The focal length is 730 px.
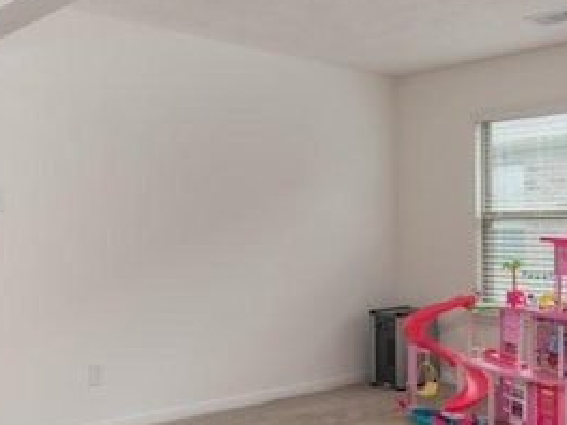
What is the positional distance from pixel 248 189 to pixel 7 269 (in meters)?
1.88

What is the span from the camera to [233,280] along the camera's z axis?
4.95 m

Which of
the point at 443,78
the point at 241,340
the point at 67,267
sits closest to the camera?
the point at 67,267

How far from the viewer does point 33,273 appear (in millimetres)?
3871

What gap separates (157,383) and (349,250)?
206cm

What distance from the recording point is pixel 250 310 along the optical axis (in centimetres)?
506

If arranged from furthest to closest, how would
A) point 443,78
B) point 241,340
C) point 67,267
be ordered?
1. point 443,78
2. point 241,340
3. point 67,267

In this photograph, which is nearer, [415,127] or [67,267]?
[67,267]

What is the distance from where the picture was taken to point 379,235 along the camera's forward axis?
620cm

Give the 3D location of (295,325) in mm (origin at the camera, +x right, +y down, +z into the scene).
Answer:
(67, 827, 5395)

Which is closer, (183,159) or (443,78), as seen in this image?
(183,159)

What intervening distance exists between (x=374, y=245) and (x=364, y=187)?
19.1 inches

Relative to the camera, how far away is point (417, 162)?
626 centimetres

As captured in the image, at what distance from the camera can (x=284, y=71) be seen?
17.8 ft

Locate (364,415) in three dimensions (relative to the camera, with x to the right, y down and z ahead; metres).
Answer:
(0.50, 1.33, 4.88)

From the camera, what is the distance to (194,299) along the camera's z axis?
15.4 ft

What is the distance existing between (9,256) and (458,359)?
2864 mm

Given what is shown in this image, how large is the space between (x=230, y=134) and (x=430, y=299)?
2.26 m

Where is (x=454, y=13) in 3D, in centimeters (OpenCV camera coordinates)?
(96, -116, 458)

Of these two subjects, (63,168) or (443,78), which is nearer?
(63,168)

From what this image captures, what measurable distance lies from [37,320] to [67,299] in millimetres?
224

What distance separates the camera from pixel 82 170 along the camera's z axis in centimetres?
413

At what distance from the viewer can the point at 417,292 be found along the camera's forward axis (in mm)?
6227
